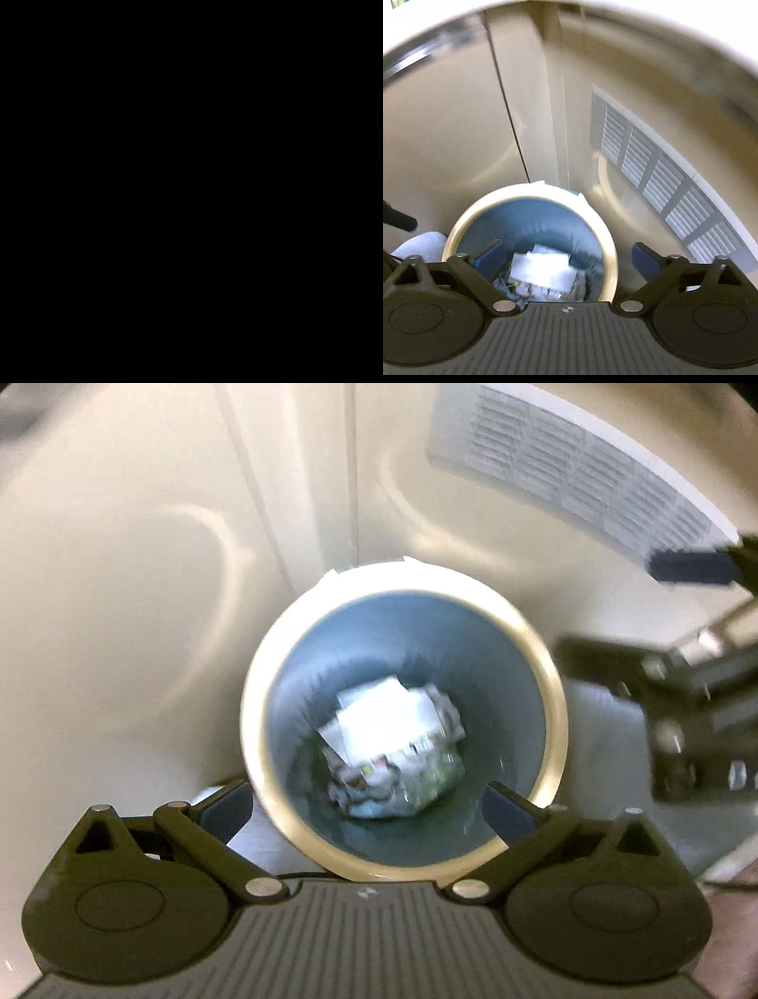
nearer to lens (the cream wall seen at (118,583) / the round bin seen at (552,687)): The cream wall.
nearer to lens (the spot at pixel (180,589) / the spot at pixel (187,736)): The spot at pixel (180,589).
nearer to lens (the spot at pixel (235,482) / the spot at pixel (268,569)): The spot at pixel (235,482).
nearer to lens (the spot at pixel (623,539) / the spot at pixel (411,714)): The spot at pixel (623,539).
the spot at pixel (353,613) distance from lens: 34.5 cm.
